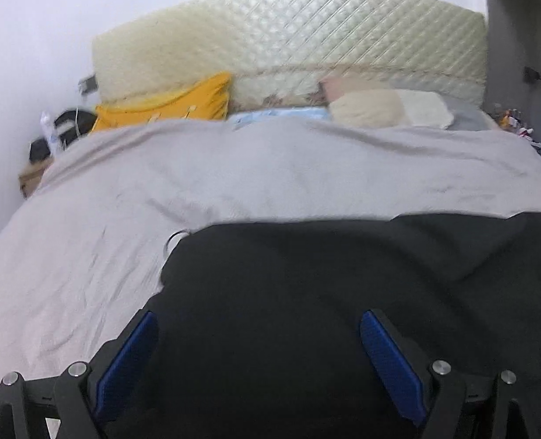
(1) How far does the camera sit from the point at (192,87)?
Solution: 91 cm
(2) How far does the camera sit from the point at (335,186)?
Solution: 45 cm
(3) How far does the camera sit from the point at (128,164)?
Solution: 62 cm
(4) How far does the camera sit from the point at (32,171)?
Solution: 89 cm
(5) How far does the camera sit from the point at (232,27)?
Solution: 83 cm
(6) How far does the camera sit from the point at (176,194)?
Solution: 47 cm
